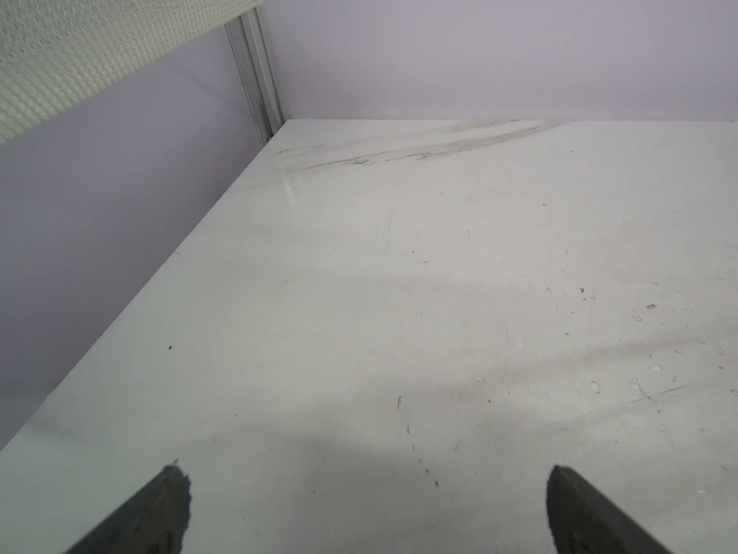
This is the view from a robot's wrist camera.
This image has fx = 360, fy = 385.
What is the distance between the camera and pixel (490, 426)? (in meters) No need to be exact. 0.17 meters
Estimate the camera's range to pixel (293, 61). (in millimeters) 433 millimeters
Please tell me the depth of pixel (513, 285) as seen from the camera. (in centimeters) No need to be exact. 22 centimeters
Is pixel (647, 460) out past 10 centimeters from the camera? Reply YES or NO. YES
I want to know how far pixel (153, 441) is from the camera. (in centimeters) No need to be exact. 18 centimeters
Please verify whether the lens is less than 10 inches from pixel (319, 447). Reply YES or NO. YES
